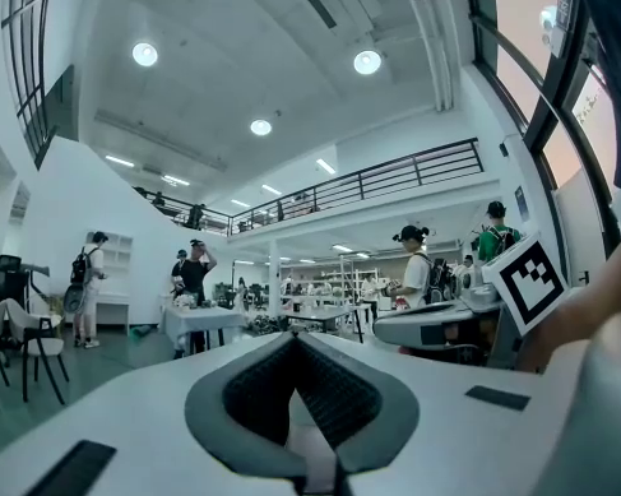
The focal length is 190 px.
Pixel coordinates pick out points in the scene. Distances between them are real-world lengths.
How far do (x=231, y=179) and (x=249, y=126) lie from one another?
3190mm

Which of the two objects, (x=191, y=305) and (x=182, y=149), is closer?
(x=191, y=305)

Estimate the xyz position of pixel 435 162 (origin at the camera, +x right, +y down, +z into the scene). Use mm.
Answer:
(2780, -1831, 3678)

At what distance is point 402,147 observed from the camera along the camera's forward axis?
420.1 cm

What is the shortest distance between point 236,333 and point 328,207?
398.1cm

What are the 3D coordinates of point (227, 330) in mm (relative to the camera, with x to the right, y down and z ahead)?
(-1810, 1874, 3902)

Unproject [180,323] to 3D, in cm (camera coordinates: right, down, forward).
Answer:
(-124.9, 75.6, 158.6)

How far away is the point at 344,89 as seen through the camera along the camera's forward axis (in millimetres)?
4306

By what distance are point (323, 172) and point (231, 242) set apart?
4.718 m

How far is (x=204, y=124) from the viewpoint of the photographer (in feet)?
16.380

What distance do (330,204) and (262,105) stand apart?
140.32 inches

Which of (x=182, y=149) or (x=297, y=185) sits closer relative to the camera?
(x=182, y=149)

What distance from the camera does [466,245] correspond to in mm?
6893

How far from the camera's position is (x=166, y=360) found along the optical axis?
2.016m

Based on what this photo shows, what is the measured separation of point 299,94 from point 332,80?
985 millimetres

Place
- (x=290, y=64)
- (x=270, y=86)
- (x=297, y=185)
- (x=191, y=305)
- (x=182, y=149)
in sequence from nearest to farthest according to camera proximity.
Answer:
1. (x=191, y=305)
2. (x=290, y=64)
3. (x=270, y=86)
4. (x=182, y=149)
5. (x=297, y=185)

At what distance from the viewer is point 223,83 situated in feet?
12.272

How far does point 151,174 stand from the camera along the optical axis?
256.09 inches

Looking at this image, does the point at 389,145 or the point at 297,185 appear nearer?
the point at 389,145

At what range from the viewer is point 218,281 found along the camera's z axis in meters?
7.646

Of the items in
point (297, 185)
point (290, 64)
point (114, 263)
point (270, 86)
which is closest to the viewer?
point (114, 263)

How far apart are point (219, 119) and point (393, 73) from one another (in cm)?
515.7

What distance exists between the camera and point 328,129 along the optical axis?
17.168ft
